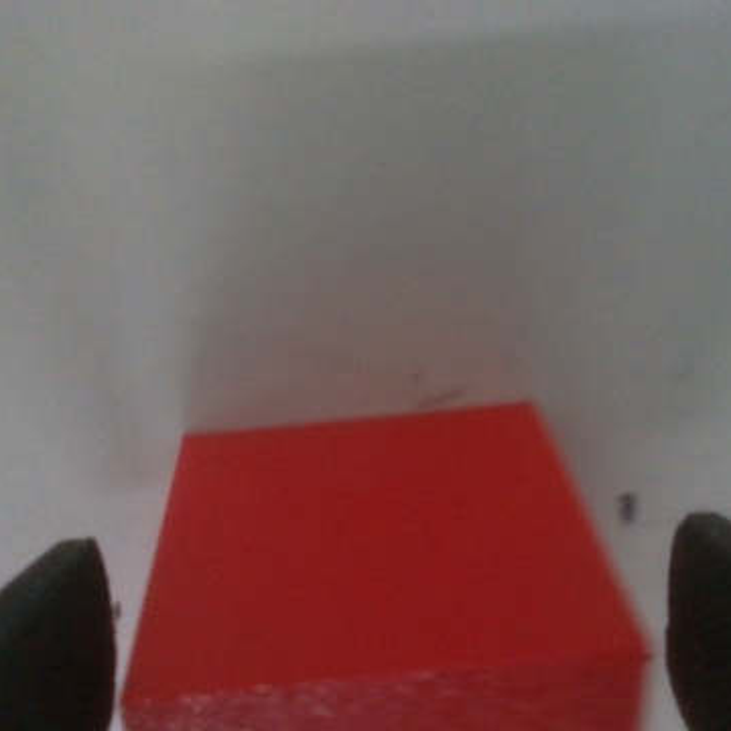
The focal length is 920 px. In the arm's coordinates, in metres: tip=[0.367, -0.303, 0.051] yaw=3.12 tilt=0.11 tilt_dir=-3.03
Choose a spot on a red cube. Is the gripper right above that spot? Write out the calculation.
Red cube: pixel (380, 559)
Where the gripper would land: (408, 590)
Offset right in the picture ≈ -0.004 m
Offset up in the picture ≈ 0.011 m
Picture right, in the arm's axes = (cos(yaw), sin(yaw)) = (cos(3.12), sin(3.12)) = (-1.000, 0.022)
Picture up, in the arm's axes = (-sin(yaw), cos(yaw)) = (-0.022, -1.000)
Move = offset right × picture right + offset up × picture up = -0.004 × (-1.000, 0.022) + 0.011 × (-0.022, -1.000) = (0.004, -0.011) m
Target = tip + move = (0.367, -0.303) + (0.004, -0.011) = (0.371, -0.314) m
Distance to move = √(0.004² + (-0.011)²) = 0.012 m
Lined up (within 0.02 m)? 0.012 < 0.02, so yes
